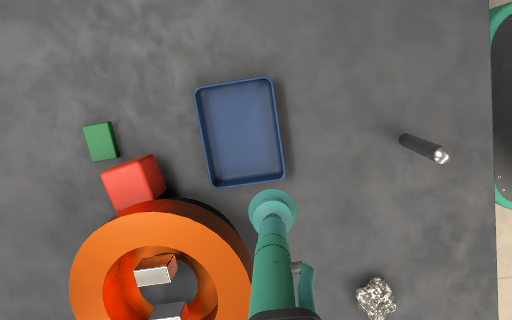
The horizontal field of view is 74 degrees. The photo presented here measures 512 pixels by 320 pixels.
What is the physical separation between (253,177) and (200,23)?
188 mm

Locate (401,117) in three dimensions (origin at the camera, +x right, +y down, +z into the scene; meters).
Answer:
(0.170, -0.050, 0.395)

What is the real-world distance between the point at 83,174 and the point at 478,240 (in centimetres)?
50.4

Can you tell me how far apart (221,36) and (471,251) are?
405mm

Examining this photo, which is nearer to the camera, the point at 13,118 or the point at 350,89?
the point at 350,89

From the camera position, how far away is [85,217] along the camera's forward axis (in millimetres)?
443

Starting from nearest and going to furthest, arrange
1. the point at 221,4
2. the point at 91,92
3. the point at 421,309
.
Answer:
the point at 221,4, the point at 91,92, the point at 421,309

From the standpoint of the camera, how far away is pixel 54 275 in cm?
46.4

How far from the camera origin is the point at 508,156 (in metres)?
0.88

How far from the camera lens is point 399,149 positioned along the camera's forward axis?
0.40 m

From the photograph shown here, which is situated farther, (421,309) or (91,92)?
(421,309)

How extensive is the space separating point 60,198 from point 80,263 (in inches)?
4.75

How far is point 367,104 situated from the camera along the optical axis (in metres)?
0.39

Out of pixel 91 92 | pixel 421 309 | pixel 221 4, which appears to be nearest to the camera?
pixel 221 4

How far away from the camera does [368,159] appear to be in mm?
408

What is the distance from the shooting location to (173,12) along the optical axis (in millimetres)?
382

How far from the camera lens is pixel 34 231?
45.1cm

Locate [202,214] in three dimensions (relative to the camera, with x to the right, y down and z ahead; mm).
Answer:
(-57, 58, 363)

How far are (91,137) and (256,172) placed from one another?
20.2cm

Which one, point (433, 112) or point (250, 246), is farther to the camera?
point (250, 246)

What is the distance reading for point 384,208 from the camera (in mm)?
421

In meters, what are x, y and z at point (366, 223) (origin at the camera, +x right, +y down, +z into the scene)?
(0.139, 0.080, 0.426)

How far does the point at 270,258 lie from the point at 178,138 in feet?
0.95
